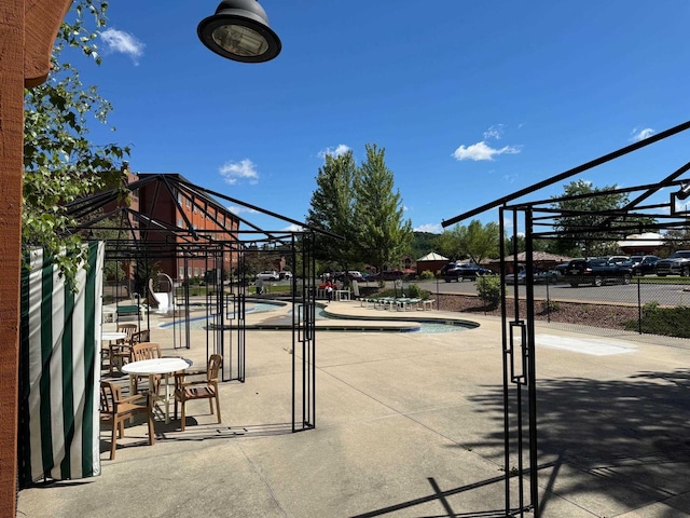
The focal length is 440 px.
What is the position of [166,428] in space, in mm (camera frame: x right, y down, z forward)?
(-2421, 2304, 5957)

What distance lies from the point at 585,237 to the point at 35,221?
4848 millimetres

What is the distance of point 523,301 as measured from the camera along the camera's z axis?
21.2 meters

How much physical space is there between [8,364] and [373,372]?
308 inches

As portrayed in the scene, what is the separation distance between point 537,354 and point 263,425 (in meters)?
7.21

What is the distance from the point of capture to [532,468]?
337 centimetres

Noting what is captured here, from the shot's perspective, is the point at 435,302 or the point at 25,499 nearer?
the point at 25,499

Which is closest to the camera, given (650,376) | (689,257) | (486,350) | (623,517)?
(623,517)

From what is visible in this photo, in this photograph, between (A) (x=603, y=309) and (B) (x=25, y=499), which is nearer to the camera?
(B) (x=25, y=499)

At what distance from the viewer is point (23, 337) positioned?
4.16m

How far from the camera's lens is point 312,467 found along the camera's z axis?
4.61 metres

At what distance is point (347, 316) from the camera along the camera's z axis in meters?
19.1

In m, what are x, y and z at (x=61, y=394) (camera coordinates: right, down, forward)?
(-2.79, 1.34, 4.34)

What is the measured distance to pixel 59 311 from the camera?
4.37 metres

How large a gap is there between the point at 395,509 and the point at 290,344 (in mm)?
9072

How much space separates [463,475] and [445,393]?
2.91m

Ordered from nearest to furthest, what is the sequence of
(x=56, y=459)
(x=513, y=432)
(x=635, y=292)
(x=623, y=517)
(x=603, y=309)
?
(x=623, y=517)
(x=56, y=459)
(x=513, y=432)
(x=603, y=309)
(x=635, y=292)

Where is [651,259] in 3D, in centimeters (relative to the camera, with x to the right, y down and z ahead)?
(2362, 4, 3381)

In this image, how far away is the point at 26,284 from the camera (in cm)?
421

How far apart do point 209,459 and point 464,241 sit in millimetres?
72539

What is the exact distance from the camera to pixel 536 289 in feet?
96.9

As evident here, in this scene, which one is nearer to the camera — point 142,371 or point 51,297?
point 51,297

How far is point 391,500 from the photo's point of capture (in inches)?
154
